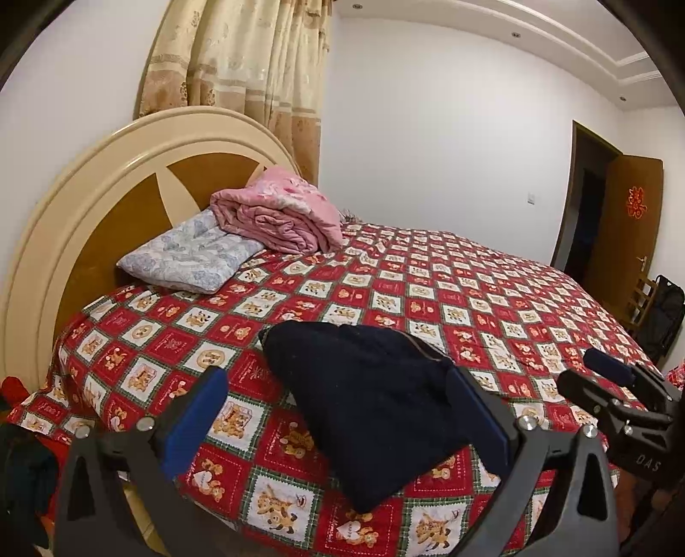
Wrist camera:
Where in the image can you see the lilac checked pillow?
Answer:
I'd need a view that shows the lilac checked pillow, and this one doesn't.
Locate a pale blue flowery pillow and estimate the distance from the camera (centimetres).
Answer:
[192, 253], 69.5 cm
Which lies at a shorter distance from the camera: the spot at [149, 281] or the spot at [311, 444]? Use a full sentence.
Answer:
Comparing how far the spot at [149, 281] and the spot at [311, 444] are from the camera, the nearer is the spot at [311, 444].
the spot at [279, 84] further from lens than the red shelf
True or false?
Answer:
I don't see a red shelf.
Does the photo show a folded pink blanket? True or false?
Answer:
true
